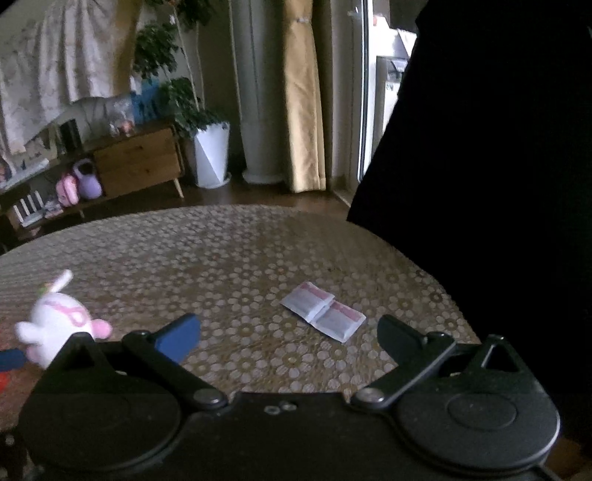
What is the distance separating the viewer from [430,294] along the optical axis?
1.071 ft

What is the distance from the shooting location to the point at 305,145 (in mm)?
1384

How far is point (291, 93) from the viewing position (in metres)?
1.212

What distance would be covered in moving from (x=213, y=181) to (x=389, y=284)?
5.036ft

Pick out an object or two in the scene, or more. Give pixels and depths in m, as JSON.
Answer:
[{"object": "wooden sideboard", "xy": [137, 163], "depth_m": 1.364}, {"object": "plush", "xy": [59, 318], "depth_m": 0.225}, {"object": "potted plant", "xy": [207, 148], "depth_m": 1.484}]

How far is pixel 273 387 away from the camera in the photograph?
24.9 centimetres

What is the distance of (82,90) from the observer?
1102mm

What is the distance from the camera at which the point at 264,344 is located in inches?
11.37

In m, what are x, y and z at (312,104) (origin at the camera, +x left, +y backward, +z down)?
(-0.110, -1.265, -0.751)

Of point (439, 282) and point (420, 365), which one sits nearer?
point (420, 365)

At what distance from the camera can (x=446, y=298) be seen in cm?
31.9

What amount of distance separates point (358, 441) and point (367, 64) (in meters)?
1.430

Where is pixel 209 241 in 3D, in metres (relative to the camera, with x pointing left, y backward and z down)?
(0.132, -0.437, -0.017)

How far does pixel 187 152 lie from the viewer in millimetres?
1509

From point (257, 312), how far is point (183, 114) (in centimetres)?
145.9

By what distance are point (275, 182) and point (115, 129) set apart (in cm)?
107.5

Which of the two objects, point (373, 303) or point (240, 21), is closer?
point (373, 303)

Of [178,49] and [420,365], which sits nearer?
[420,365]
